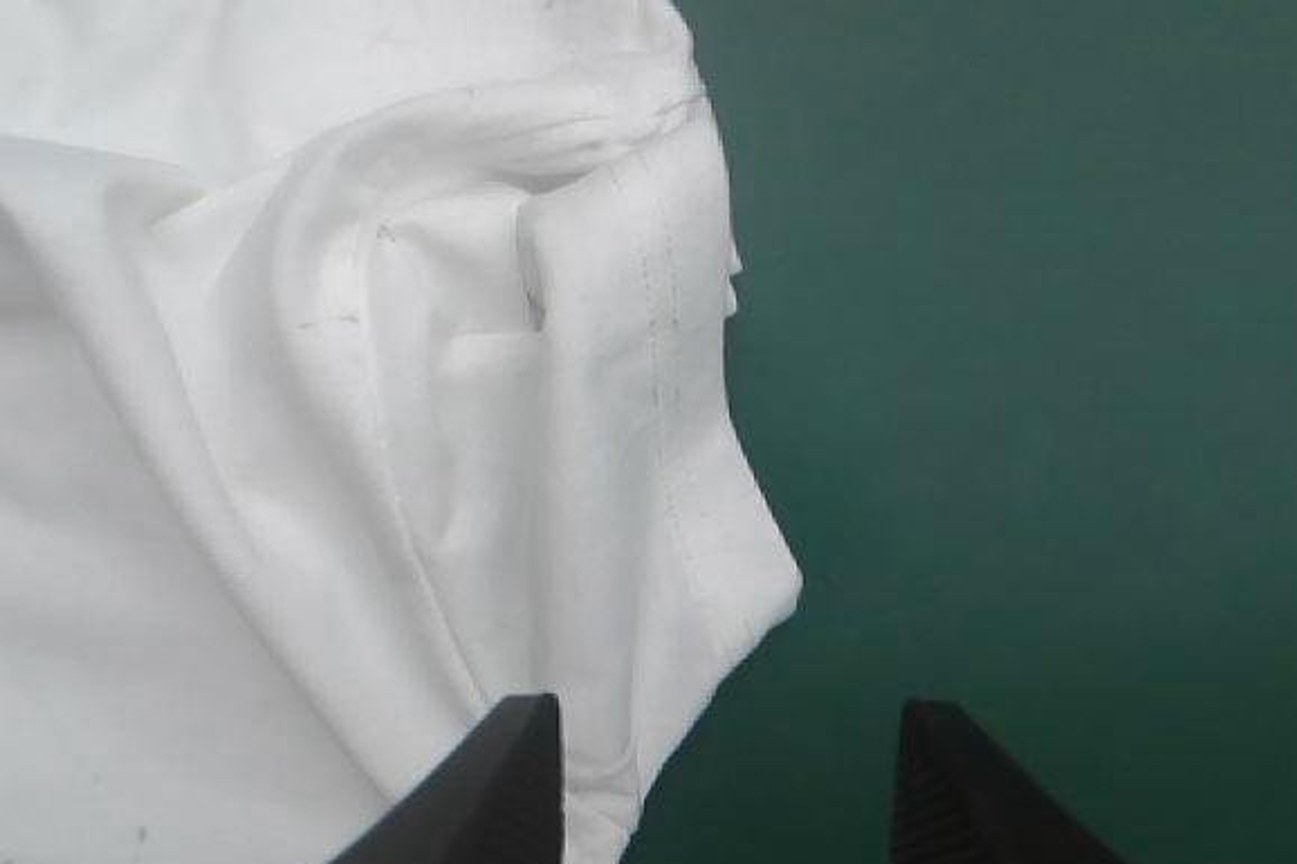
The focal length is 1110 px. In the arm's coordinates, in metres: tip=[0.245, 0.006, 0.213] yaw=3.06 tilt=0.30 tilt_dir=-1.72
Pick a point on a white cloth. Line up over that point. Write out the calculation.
White cloth: pixel (371, 458)
Where the gripper would land: (708, 599)
Error right in the picture ≈ -0.069 m
Error up in the picture ≈ 0.029 m
Picture right, in the arm's axes = (cos(yaw), sin(yaw)) = (cos(3.06), sin(3.06)) = (-0.997, 0.082)
Picture up, in the arm's axes = (-sin(yaw), cos(yaw)) = (-0.082, -0.997)
Move = error right × picture right + error up × picture up = -0.069 × (-0.997, 0.082) + 0.029 × (-0.082, -0.997) = (0.066, -0.035) m
Target = tip + move = (0.245, 0.006) + (0.066, -0.035) = (0.311, -0.029) m
Length of the move = √(0.066² + (-0.035)²) = 0.075 m
Lined up before moving (within 0.02 m)? 0.075 ≥ 0.02, so no
